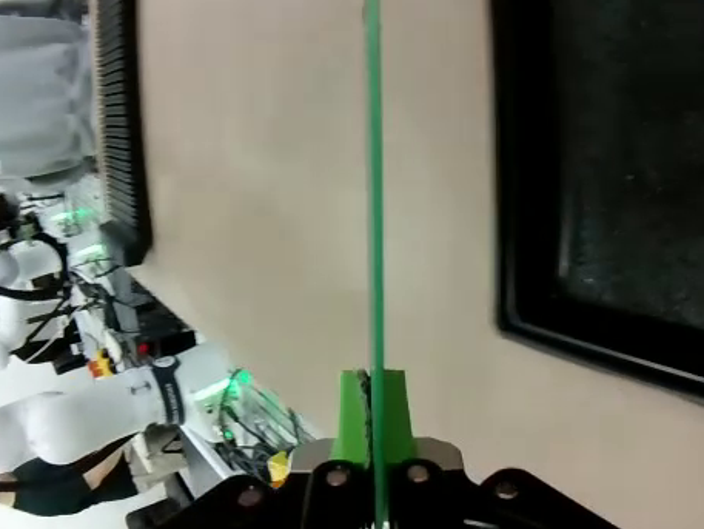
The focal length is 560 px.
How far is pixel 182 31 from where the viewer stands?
0.538 meters

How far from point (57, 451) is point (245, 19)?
739 mm

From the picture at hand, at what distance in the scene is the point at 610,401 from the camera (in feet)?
0.753

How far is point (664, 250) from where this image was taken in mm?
180

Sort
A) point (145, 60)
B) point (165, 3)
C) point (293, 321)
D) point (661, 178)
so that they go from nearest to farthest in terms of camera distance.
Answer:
1. point (661, 178)
2. point (293, 321)
3. point (165, 3)
4. point (145, 60)

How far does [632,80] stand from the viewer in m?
0.175

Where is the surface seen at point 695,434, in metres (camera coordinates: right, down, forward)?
(0.144, 0.072, 0.195)

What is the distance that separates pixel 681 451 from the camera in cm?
20.1

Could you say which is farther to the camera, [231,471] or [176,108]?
[231,471]

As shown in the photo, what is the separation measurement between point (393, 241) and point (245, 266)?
0.221 meters

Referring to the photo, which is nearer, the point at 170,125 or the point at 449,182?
the point at 449,182

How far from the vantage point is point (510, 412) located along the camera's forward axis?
28.2 cm

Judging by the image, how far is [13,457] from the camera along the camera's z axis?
78.6cm

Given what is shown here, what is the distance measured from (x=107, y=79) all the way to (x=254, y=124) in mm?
455

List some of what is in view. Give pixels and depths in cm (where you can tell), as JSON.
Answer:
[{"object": "tray", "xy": [661, 125], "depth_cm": 16.9}, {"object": "PCB", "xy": [375, 193]}]

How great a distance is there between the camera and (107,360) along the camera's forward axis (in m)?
2.078

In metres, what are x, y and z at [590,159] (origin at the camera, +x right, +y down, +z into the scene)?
(0.093, -0.040, 0.199)

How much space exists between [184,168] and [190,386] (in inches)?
18.89
